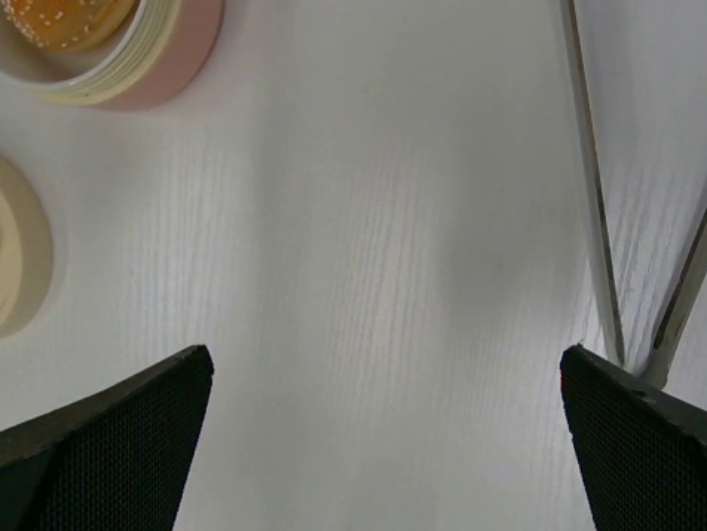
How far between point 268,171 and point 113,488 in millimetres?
212

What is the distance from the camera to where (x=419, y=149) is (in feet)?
0.890

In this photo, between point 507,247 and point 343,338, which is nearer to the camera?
point 507,247

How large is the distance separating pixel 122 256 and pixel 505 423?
0.727ft

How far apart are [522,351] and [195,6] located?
0.216 metres

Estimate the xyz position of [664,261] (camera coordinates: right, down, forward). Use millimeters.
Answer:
(136, -2, 244)

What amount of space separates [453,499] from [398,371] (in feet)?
0.233

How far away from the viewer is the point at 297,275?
29.8 cm

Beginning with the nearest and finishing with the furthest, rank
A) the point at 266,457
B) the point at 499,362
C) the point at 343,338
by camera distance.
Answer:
the point at 499,362
the point at 343,338
the point at 266,457

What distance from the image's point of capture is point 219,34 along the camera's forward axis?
0.294 metres

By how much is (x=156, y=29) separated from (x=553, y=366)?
0.757 feet

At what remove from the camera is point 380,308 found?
0.941 feet

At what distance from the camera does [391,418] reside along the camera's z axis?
29.2cm

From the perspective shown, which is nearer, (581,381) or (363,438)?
(581,381)

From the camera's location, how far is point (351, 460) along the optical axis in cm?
30.2

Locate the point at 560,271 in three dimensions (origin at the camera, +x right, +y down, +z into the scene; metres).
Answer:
(0.094, 0.003, 0.259)

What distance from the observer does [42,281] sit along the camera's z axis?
340mm

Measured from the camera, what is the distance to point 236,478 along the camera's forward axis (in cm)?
32.5

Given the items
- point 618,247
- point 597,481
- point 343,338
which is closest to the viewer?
point 597,481

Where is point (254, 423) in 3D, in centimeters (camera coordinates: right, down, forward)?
(-5.3, 8.5, 31.7)

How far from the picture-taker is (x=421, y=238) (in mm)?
276

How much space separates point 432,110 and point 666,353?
0.495ft
